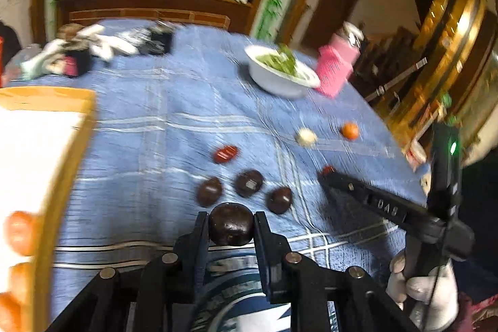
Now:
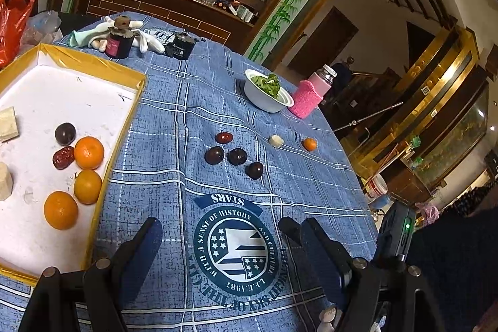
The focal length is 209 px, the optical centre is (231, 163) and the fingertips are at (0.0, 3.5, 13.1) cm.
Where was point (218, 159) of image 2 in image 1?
[214, 199]
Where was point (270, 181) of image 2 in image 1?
[307, 209]
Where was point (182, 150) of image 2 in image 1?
[152, 198]
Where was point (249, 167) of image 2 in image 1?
[271, 197]
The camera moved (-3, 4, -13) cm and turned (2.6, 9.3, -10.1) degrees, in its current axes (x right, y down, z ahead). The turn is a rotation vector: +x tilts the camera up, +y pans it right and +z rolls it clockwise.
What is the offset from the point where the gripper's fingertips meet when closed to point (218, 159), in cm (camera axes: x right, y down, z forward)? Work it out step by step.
Same point in image 1: (214, 199)
Lens distortion: small
Corrected for the turn = (214, 199) rotated by (-2.6, -9.3, 10.1) degrees = (172, 203)
Parallax in x = 172 - 218 = -46 px
Pixels from centre = 172 - 231 = -59 px
Depth = (focal length · move right - pixels from centre · move ahead) / parallax = (209 · (-3) - (-59) · (-13)) / (-46) = (-627 - 767) / (-46) = -1394 / (-46) = 30.3 cm
Right of the camera = (x - centre x) · depth / focal length = (218 - 231) · 30.3 / 209 = -1.9 cm
Down from the camera = (y - centre y) · depth / focal length = (159 - 163) · 30.3 / 209 = -0.6 cm
From the fingertips = (right, down, depth) - fingertips = (-1.9, -0.6, 30.3) - (0.0, 3.5, 13.1) = (-1.9, -4.1, 17.2) cm
Between the fingers? no
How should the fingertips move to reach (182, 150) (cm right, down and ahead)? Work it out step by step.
Same point in image 1: (152, 198)
Lens distortion: small
Corrected for the turn = (152, 198) rotated by (-2.6, -9.3, 10.1) degrees = (103, 192)
Parallax in x = 103 - 182 = -79 px
Pixels from centre = 103 - 231 = -128 px
Depth = (focal length · move right - pixels from centre · move ahead) / parallax = (209 · (-3) - (-128) · (-13)) / (-79) = (-627 - 1664) / (-79) = -2291 / (-79) = 29.0 cm
Right of the camera ≈ -7.0 cm
Down from the camera ≈ -1.9 cm
From the fingertips = (right, down, depth) - fingertips = (-7.0, -1.9, 29.0) - (0.0, 3.5, 13.1) = (-7.0, -5.4, 15.9) cm
Between the fingers? no
